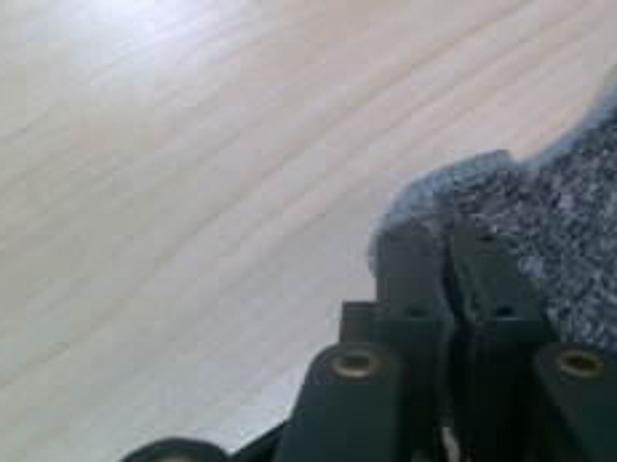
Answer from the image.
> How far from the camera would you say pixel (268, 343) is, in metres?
It's 0.151 metres away.
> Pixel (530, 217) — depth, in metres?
The depth is 0.161 metres.
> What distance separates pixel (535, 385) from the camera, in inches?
Estimated at 2.7 inches.
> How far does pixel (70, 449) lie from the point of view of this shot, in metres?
Close to 0.140 metres.
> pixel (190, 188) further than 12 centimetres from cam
Yep
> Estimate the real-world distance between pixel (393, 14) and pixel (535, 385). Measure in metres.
Estimated: 0.170 metres.
